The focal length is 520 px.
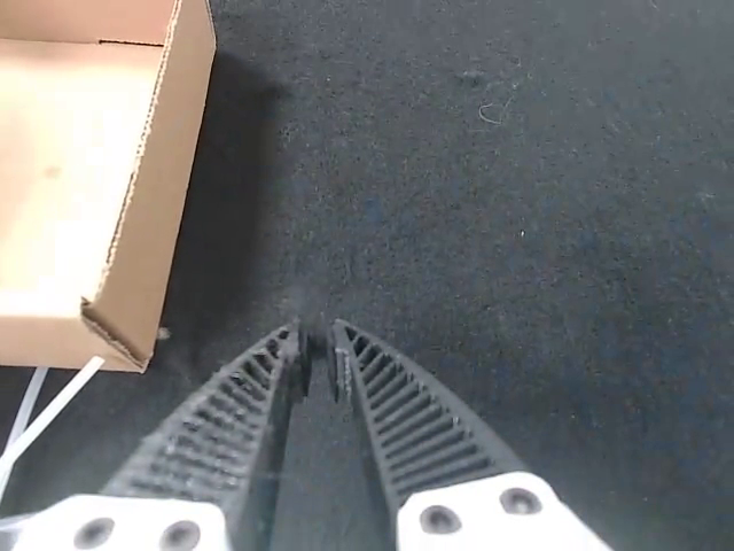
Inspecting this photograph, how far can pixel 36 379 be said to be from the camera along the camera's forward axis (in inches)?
6.66

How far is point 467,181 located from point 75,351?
0.512 feet

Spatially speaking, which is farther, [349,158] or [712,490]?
[349,158]

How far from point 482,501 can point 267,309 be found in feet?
0.400

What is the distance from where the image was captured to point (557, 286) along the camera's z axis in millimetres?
199

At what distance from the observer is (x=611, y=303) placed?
197 millimetres

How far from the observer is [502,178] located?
0.220 meters

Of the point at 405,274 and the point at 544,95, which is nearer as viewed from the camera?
the point at 405,274

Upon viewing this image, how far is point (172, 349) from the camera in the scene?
17.9 cm

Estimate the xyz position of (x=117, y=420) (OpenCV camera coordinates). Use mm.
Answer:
(-78, 49, 168)

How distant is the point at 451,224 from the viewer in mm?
208

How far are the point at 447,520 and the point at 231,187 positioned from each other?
162mm

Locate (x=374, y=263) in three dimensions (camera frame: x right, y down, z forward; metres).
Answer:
(0.005, -0.002, 0.198)

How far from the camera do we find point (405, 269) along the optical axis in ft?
0.650

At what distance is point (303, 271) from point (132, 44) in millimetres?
135

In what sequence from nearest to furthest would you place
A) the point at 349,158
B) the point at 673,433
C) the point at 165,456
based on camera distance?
1. the point at 165,456
2. the point at 673,433
3. the point at 349,158

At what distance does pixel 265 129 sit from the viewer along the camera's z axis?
22.3 cm
